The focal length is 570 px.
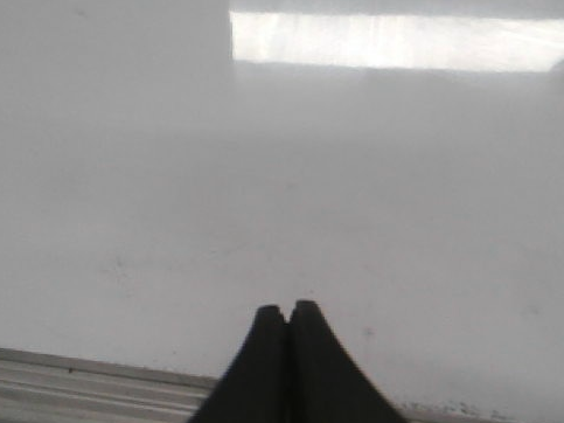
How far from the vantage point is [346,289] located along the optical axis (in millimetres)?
161

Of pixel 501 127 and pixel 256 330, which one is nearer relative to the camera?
pixel 256 330

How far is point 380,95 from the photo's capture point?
16.6 cm

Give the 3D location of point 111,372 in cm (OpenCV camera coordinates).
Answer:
(-4.8, 4.5, 16.3)

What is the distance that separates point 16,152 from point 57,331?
5.4 centimetres

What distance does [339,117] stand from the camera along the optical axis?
0.166m

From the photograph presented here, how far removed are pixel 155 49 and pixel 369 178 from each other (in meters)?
0.075

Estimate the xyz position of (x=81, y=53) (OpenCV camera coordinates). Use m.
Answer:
(-0.061, -0.048, 0.172)

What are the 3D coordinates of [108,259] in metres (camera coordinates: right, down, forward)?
(-0.050, 0.014, 0.166)

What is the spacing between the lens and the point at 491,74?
16.6 centimetres

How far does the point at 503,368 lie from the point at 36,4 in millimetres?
173

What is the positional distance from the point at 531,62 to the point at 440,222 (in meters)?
0.055

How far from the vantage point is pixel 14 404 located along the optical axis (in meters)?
0.164

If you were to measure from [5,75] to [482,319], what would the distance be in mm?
156

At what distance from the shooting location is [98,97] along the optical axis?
0.170 meters

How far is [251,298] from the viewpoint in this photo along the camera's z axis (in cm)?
16.3

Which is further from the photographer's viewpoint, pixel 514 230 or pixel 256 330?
pixel 514 230

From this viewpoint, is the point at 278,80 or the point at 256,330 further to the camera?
the point at 278,80

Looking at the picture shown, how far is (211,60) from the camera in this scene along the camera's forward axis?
0.170 metres

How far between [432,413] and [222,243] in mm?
73

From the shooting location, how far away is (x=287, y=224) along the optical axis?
0.539ft
